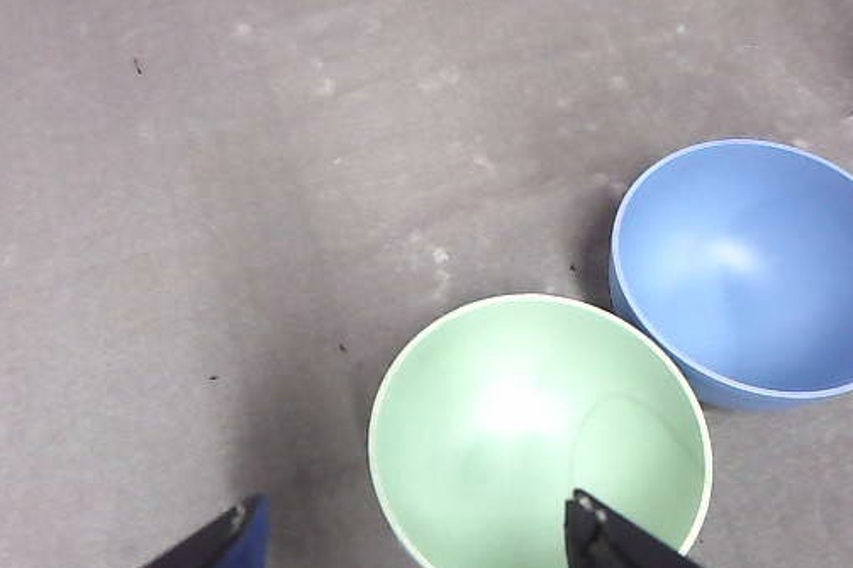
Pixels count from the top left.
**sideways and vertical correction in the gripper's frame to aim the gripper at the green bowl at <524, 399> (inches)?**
right by 2.2, then down by 3.5

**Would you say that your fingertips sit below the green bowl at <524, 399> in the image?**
yes

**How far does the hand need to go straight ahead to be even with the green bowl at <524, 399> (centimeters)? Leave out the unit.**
26.0

